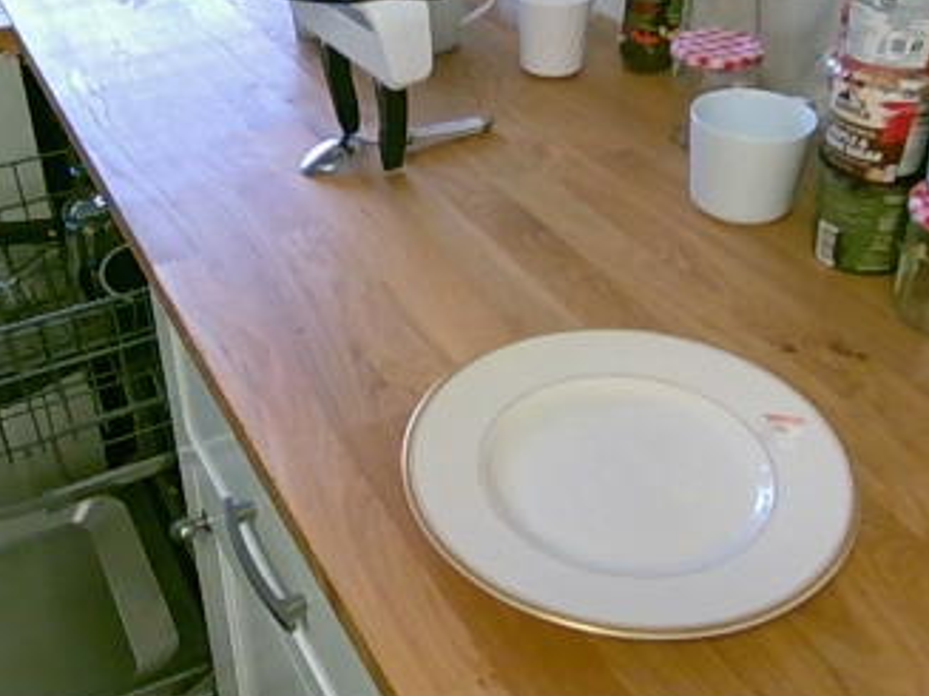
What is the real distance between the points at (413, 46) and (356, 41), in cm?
6.8
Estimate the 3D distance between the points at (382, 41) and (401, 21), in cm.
2.2
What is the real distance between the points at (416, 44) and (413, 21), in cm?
1.8
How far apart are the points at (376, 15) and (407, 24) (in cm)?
2.6
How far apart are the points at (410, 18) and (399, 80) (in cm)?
4.9
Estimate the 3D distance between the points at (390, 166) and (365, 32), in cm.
12.9
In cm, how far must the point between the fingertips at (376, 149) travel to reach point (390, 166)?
4.9
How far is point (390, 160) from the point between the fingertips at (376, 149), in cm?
5.1
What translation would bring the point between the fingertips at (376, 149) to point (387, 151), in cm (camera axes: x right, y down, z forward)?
1.4, 0.9, -5.4
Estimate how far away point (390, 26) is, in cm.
84.4
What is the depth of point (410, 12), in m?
0.849
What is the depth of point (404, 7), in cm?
84.7
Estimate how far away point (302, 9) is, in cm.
99.5
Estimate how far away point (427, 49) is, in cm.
86.6
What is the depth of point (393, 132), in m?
0.941
